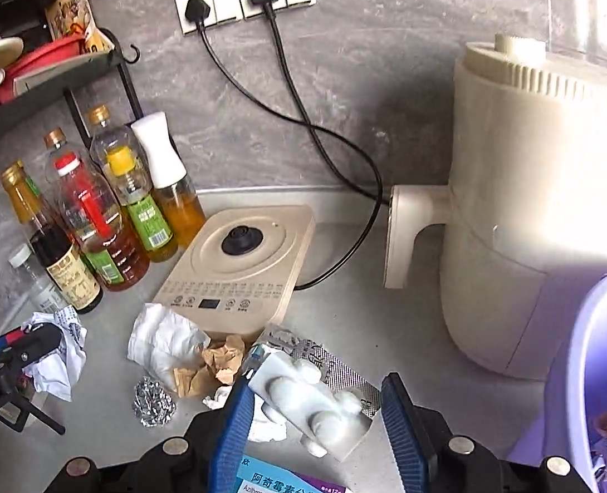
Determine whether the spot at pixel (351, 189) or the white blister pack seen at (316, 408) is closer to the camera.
white blister pack seen at (316, 408)

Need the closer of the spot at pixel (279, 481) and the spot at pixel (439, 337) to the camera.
spot at pixel (279, 481)

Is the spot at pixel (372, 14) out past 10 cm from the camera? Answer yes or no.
yes

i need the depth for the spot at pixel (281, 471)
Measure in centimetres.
21.0

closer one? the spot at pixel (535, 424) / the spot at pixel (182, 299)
spot at pixel (535, 424)

